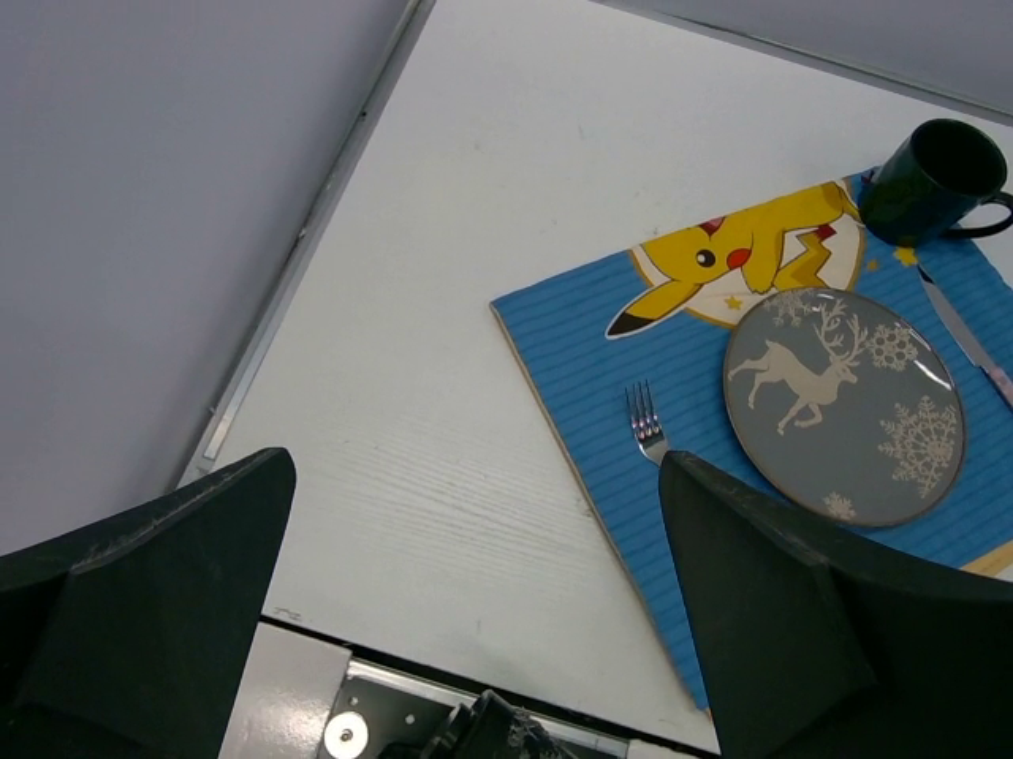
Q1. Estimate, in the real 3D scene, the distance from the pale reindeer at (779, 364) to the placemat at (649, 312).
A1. Approximately 0.119m

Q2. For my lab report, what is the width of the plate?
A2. Approximately 0.211m

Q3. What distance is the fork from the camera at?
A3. Approximately 0.504m

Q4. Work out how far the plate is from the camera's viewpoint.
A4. Approximately 0.522m

